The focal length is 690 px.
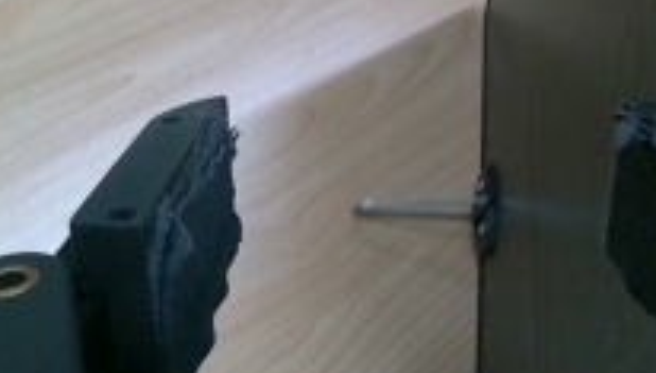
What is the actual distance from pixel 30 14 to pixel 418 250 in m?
0.230

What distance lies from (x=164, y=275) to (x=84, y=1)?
31.3 cm

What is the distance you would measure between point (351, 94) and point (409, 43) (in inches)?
2.12

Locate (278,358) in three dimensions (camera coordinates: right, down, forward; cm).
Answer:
(-2.3, 8.0, 33.0)

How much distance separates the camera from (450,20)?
16.67 inches

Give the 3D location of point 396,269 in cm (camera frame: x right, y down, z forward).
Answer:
(3.6, 4.2, 36.2)

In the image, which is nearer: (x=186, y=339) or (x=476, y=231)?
(x=186, y=339)

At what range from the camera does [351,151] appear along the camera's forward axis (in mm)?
374

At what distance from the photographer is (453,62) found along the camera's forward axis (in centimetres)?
41.5

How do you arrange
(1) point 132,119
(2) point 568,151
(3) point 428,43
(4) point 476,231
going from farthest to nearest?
(3) point 428,43, (4) point 476,231, (1) point 132,119, (2) point 568,151

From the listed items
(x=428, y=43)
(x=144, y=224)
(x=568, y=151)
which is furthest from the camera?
(x=428, y=43)

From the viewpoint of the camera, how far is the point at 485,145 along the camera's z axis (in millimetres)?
393

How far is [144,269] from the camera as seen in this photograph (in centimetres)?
7.5

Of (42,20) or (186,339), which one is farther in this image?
(42,20)

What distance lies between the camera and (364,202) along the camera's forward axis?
14.44 inches

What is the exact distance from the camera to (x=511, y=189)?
33.4 centimetres

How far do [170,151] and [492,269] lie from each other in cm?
28.3

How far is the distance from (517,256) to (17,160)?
0.231 meters

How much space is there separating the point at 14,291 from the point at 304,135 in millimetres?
302

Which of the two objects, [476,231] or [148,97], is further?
[476,231]

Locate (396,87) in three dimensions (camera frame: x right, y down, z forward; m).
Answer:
(0.040, -0.057, 0.396)

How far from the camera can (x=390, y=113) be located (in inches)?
15.31

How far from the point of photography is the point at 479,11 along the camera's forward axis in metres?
0.433
